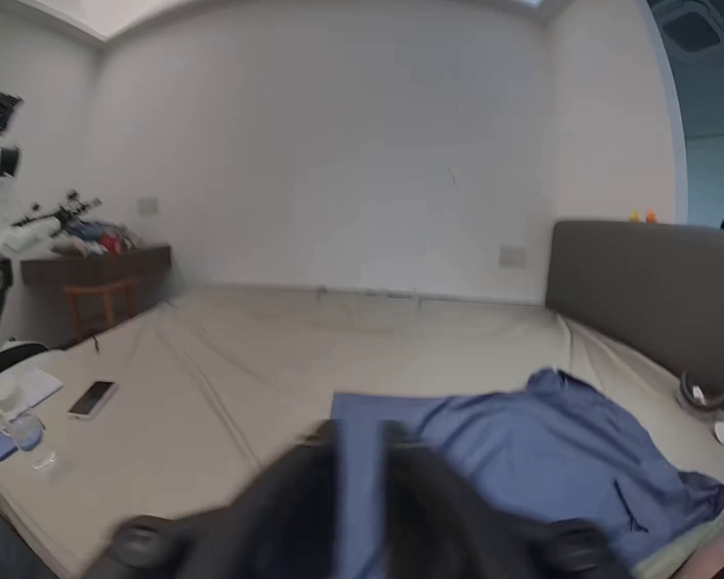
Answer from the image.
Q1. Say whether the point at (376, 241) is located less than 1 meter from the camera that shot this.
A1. no

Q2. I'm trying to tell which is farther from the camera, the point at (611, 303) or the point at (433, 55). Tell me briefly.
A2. I think the point at (433, 55).

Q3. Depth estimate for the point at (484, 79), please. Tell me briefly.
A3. Approximately 1.26 meters.

